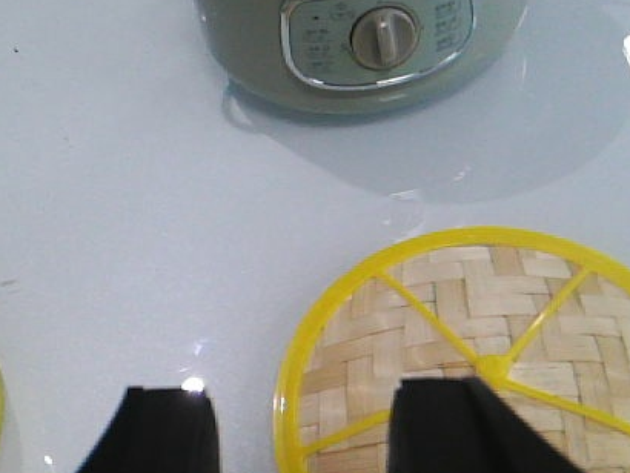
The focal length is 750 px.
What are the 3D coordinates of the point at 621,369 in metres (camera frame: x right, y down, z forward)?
(0.146, 0.063, 0.370)

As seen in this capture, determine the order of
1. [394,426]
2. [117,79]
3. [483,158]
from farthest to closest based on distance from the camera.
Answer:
[117,79]
[483,158]
[394,426]

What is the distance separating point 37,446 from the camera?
1.367 feet

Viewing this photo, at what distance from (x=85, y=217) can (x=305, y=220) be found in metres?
0.156

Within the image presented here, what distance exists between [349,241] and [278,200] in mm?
62

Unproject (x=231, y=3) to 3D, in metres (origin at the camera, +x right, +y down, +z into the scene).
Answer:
(-0.053, -0.148, 0.481)

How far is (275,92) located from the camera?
520 mm

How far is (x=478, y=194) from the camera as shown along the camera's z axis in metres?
0.489

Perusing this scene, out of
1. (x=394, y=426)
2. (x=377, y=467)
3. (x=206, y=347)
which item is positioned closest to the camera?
(x=394, y=426)

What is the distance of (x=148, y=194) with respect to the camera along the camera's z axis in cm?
52.9

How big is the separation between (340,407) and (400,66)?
0.219m

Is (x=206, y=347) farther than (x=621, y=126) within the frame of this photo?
No

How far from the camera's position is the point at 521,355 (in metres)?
0.371

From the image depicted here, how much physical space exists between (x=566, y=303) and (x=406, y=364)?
0.090m

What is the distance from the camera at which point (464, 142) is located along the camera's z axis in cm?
52.0

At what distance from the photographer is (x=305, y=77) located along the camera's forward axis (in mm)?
487

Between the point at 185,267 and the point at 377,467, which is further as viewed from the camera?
the point at 185,267

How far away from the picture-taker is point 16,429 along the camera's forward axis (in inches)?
16.72

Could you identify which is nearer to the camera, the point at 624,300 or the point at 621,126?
the point at 624,300

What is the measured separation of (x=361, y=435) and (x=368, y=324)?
0.206ft

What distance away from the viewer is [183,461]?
8.5cm

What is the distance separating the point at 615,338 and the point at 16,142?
44.9 centimetres

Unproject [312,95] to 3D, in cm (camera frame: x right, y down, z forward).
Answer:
(-0.2, -9.4, 50.7)
